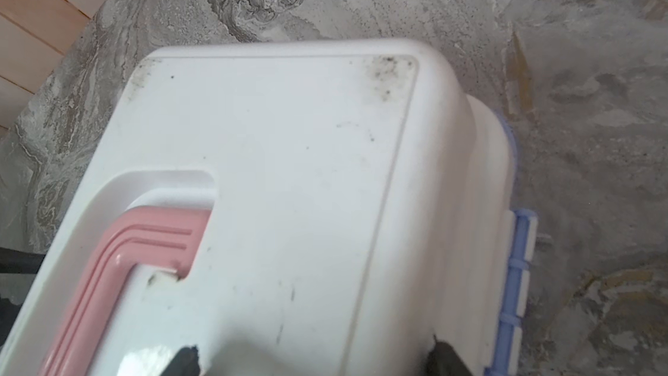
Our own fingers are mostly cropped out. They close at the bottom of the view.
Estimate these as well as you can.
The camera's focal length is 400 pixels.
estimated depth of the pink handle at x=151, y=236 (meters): 0.129
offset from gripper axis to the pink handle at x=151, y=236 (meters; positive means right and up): -0.048, 0.004
